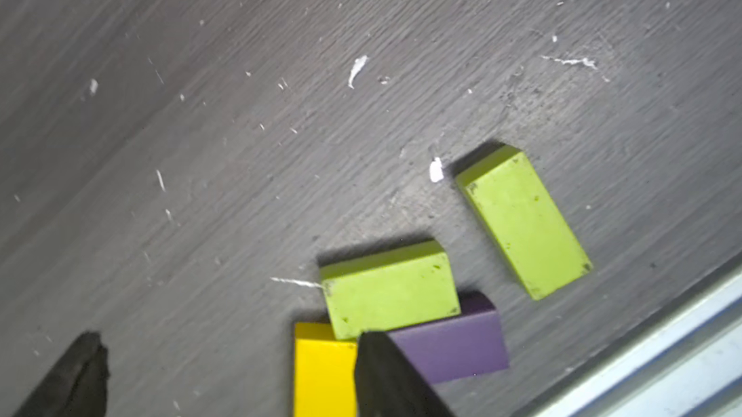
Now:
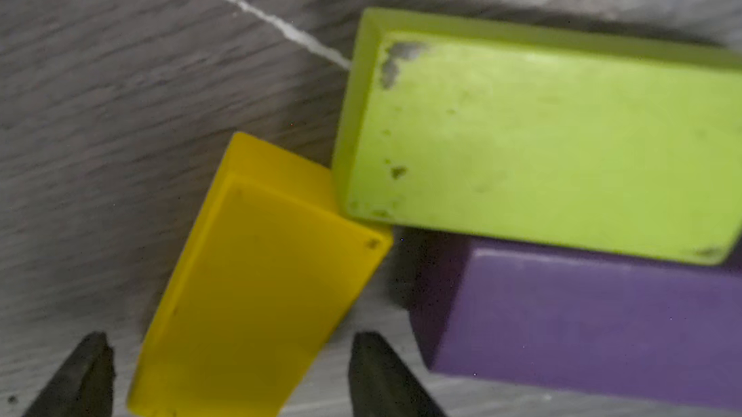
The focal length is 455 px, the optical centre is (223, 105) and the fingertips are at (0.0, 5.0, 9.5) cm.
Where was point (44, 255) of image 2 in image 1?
[241, 403]
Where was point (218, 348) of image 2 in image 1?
[319, 412]
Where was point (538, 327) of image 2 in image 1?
[421, 358]
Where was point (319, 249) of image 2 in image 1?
[336, 358]
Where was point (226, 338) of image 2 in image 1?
[321, 406]
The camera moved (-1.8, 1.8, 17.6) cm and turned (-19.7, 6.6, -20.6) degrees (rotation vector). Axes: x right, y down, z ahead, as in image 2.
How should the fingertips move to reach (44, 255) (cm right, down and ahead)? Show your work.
Same point in image 1: (241, 403)
Lens distortion: small, but non-square pixels can throw off triangulation
Estimated depth ~ 10.0 cm
Right of the camera ~ -4.0 cm
Down from the camera ~ 3.1 cm
From the fingertips = (right, down, depth) - fingertips = (-4.0, 3.1, 10.0) - (0.0, 5.0, 9.5) = (-4.0, -1.9, 0.5) cm
Between the fingers? maybe
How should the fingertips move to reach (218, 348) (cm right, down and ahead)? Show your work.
Same point in image 1: (319, 412)
Lens distortion: small, but non-square pixels can throw off triangulation
Estimated depth ~ 8.7 cm
Right of the camera ~ -0.1 cm
Down from the camera ~ 4.3 cm
From the fingertips = (right, down, depth) - fingertips = (-0.1, 4.3, 8.7) - (0.0, 5.0, 9.5) = (-0.1, -0.7, -0.8) cm
Between the fingers? maybe
